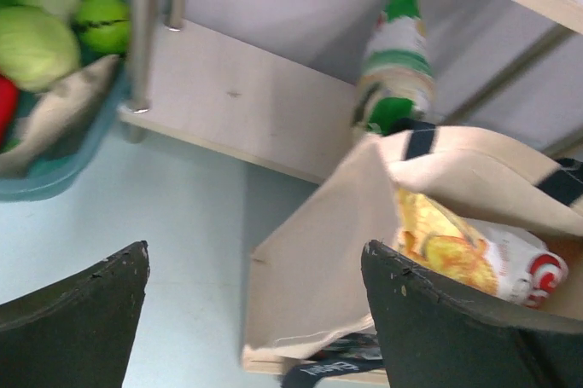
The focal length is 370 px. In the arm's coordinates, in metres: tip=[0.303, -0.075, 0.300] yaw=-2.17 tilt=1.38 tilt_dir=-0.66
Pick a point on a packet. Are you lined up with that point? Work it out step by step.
Packet: at (485, 253)
Going straight down, the gripper lands at: (175, 346)
Gap right in the image ≈ 0.239 m
Gap up in the image ≈ 0.060 m
Image right, in the arm's axes = (cos(yaw), sin(yaw)) = (cos(-2.17), sin(-2.17)) = (-0.564, -0.826)
Image up, in the arm's axes = (-sin(yaw), cos(yaw)) = (0.826, -0.564)
Move = gap right × image right + gap up × image up = 0.239 × (-0.564, -0.826) + 0.060 × (0.826, -0.564) = (-0.085, -0.231) m
Target = tip + move = (0.303, -0.075) + (-0.085, -0.231) = (0.218, -0.306) m
Distance to move = √((-0.085)² + (-0.231)²) = 0.246 m
Lined up (within 0.02 m)? 0.246 ≥ 0.02, so no
